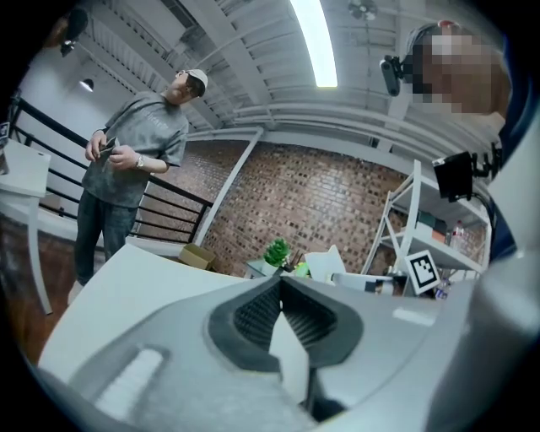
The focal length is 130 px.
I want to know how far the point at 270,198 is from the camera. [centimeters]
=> Approximately 165.9 centimeters
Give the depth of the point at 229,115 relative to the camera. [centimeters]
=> Approximately 233.8 centimeters
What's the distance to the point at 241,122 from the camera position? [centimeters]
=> Approximately 221.5 centimeters
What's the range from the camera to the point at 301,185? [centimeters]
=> Approximately 154.9 centimeters
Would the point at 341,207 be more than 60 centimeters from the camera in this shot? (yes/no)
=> Yes
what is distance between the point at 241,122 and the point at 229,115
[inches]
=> Approximately 20.5 inches
